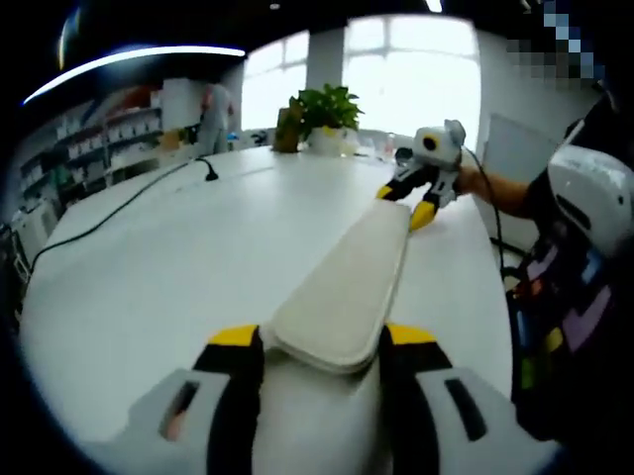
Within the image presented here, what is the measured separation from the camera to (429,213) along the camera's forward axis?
0.242m

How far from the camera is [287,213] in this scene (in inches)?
11.44

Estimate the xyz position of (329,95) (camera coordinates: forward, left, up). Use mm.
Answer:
(861, -30, 697)

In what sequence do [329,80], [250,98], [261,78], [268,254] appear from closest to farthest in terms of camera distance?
[268,254] < [329,80] < [261,78] < [250,98]

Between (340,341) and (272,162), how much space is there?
0.699 metres

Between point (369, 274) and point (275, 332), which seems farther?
point (369, 274)

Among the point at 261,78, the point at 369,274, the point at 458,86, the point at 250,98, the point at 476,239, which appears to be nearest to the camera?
the point at 369,274

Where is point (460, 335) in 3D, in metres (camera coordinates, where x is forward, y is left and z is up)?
(0.115, -0.101, -0.074)

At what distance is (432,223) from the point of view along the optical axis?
11.53 inches

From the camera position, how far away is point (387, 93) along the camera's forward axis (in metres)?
2.037

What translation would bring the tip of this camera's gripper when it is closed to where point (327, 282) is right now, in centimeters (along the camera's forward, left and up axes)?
(0.6, -0.5, 2.1)

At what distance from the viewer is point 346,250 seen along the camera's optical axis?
16.5cm

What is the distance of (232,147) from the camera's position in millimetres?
2889

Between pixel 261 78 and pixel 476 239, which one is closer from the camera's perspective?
pixel 476 239

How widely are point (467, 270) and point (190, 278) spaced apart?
27.9 cm

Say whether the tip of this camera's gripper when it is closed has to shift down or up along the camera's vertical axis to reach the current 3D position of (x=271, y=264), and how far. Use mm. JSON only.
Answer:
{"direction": "up", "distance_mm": 24}

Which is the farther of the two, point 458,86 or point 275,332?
point 458,86

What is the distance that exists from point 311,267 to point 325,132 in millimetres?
842

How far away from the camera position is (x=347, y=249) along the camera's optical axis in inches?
6.53

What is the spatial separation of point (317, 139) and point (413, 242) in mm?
837

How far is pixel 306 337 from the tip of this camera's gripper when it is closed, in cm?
3.5

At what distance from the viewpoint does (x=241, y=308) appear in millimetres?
136

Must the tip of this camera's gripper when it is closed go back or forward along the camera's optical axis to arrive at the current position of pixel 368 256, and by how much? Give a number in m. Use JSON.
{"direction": "forward", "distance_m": 0.034}

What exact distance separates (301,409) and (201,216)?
0.285 metres

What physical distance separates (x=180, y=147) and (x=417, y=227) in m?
3.000

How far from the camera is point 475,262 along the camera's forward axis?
0.199 m

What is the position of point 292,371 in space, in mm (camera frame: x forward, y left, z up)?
(98, 17, -76)
